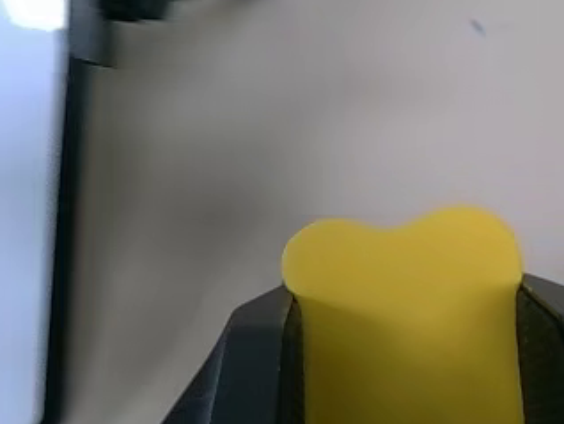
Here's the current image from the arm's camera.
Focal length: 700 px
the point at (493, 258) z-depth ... 3.6 inches.
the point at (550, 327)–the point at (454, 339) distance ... 0.6 inches.
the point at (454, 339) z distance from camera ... 3.5 inches.
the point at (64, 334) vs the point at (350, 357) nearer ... The point at (350, 357).
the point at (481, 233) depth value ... 3.7 inches.
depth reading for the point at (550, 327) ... 3.0 inches.
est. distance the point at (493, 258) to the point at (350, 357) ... 0.9 inches.
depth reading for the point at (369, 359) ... 3.5 inches.
